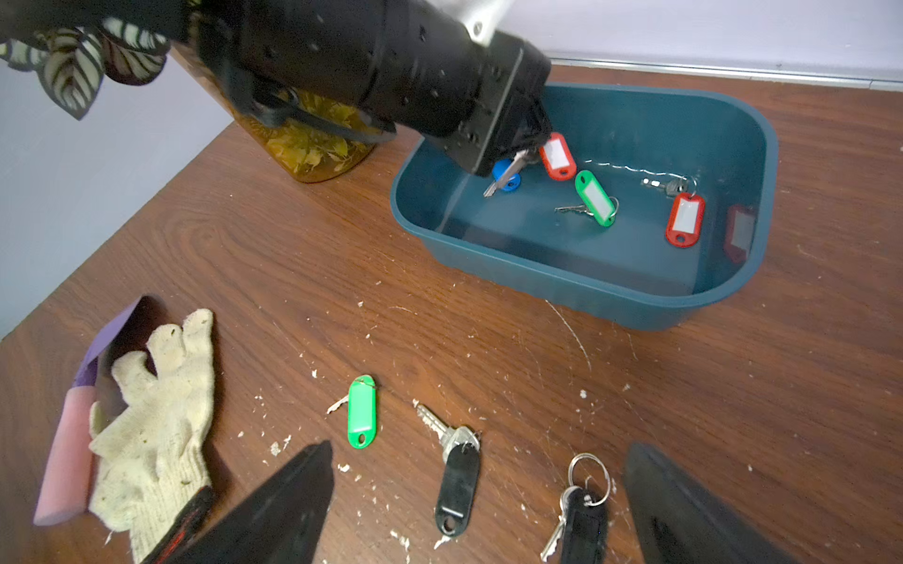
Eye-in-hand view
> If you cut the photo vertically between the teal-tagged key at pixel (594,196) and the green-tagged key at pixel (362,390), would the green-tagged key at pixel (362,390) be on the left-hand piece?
yes
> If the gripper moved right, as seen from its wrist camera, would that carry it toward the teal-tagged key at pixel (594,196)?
yes
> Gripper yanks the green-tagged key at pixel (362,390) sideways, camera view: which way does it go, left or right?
right
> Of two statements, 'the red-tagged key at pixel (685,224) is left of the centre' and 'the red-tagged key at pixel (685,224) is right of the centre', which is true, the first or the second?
the second
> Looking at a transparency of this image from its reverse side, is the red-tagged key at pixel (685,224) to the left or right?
left
